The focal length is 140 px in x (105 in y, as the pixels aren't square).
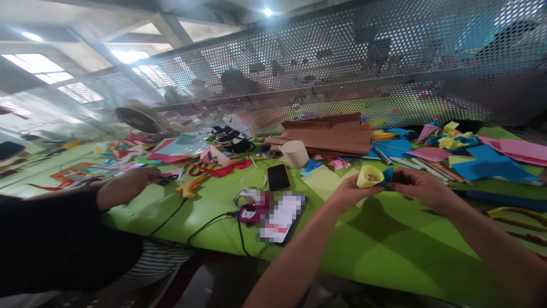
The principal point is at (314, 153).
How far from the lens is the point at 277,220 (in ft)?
1.163

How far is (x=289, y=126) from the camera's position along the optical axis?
68.6 centimetres

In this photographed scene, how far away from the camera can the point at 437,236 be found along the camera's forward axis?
27.5 cm

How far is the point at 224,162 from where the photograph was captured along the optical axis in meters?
0.597

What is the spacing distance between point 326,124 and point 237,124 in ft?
1.473

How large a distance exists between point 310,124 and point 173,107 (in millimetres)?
745

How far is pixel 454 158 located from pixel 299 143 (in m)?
0.499

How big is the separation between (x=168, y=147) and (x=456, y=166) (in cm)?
134.1

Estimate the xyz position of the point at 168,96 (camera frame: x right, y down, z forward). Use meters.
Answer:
(-3.817, -1.999, 3.562)

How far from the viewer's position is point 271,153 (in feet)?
2.024

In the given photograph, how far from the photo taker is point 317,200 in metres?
0.390

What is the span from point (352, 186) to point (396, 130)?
468 millimetres

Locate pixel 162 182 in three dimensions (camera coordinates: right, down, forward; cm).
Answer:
(-67.4, 17.2, 60.6)

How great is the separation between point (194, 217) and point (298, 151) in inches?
16.23

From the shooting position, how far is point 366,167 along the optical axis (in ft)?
0.950

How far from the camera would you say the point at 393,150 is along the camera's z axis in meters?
0.519

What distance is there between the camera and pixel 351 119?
1.972ft

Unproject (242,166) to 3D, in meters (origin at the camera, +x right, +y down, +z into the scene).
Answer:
(-0.308, 0.073, 0.590)
